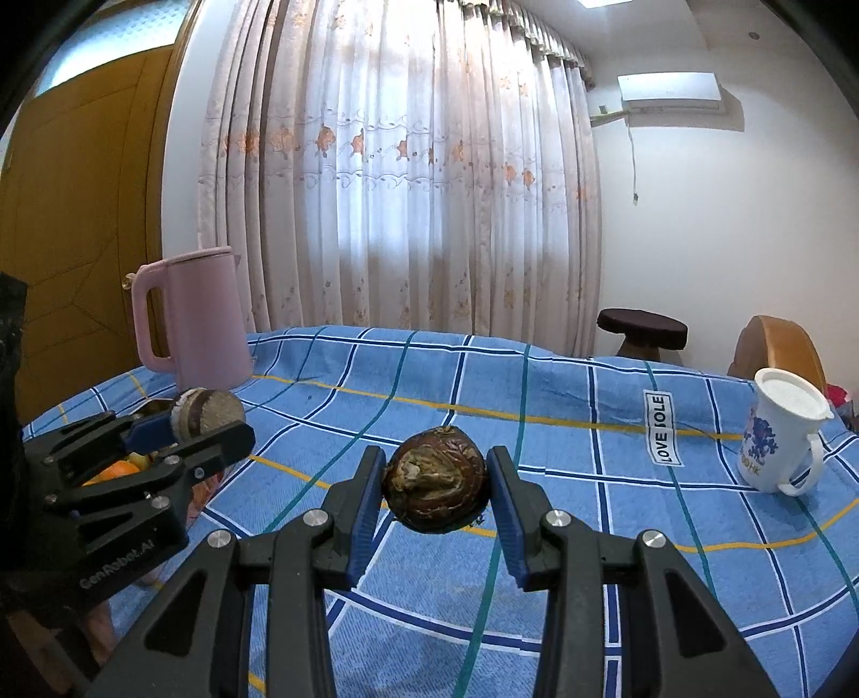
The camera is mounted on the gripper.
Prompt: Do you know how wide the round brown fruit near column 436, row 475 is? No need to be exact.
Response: About 0.04 m

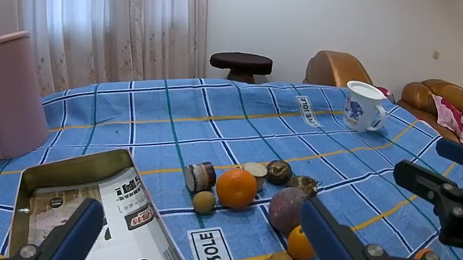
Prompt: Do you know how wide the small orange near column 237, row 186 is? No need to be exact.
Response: About 0.05 m

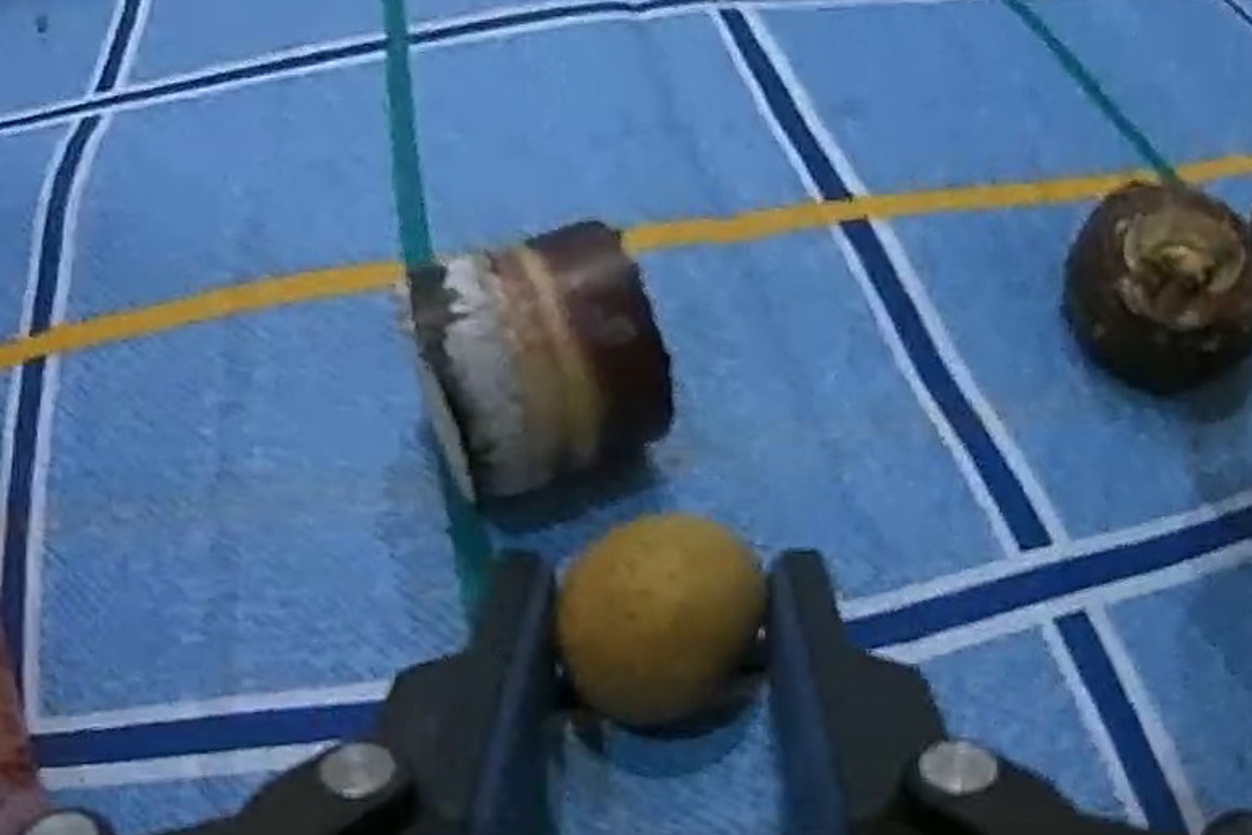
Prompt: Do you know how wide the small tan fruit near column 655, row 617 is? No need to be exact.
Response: About 0.02 m

